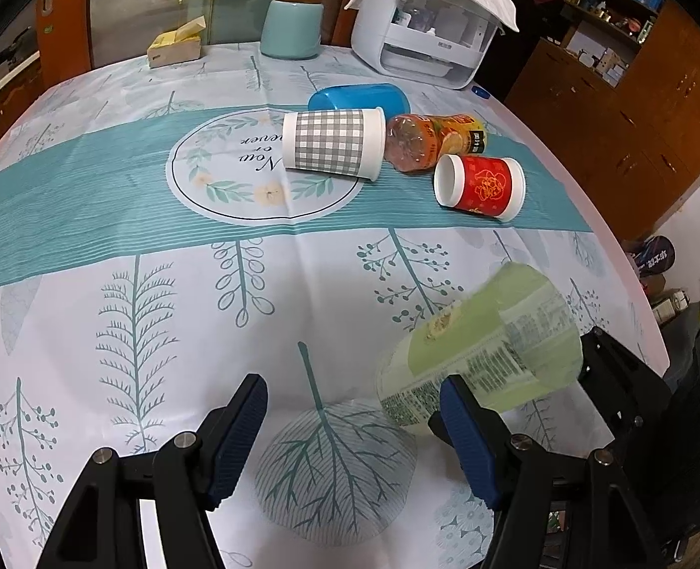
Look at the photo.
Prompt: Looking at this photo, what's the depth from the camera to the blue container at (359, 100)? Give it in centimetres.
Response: Depth: 28.4 cm.

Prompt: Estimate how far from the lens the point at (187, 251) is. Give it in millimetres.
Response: It's about 203 mm away.

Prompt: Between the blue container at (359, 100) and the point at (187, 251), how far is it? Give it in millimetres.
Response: Best guess: 228 mm.

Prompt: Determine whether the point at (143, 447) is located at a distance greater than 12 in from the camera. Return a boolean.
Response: False

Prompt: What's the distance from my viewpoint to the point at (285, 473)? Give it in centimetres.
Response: It's 14.4 cm away.

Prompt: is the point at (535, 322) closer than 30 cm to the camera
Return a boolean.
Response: True

